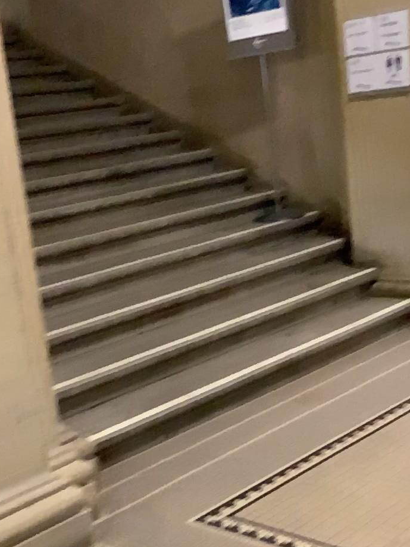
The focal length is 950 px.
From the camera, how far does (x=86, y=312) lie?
4970mm

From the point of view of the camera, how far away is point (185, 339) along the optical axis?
486cm

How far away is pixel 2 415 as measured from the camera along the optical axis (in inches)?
121

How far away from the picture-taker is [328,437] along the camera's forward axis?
407cm

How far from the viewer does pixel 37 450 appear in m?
3.22

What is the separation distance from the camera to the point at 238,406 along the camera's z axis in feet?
14.9
